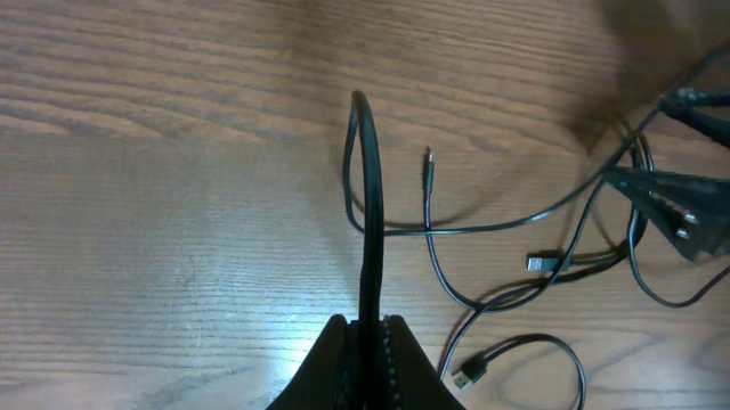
Input: what depth is the spot at column 703, row 343 at
[A] 1408 mm
[B] 744 mm
[C] 2665 mm
[D] 393 mm
Output: D
Input: what depth is the spot at column 155, row 228 at
[A] 275 mm
[B] 167 mm
Output: A
Input: what depth is the spot at column 349, row 343 at
[A] 120 mm
[B] 57 mm
[C] 39 mm
[D] 83 mm
Output: D
Input: what depth is the spot at column 126, row 89 at
[A] 144 mm
[B] 262 mm
[C] 79 mm
Output: B
Input: what depth is the spot at column 455, row 317 at
[A] 1111 mm
[B] 332 mm
[C] 607 mm
[D] 181 mm
Output: B
Input: what depth is the spot at column 30, row 56 at
[A] 176 mm
[B] 249 mm
Output: B
Input: Give me the depth of the spot at column 650, row 100.
[A] 348 mm
[B] 167 mm
[C] 116 mm
[D] 241 mm
Output: A
Input: How far would I have to move to get from the spot at column 30, row 56 to the spot at column 155, row 228 in a straight line?
[A] 140 mm
[B] 36 mm
[C] 71 mm
[D] 277 mm
Output: A
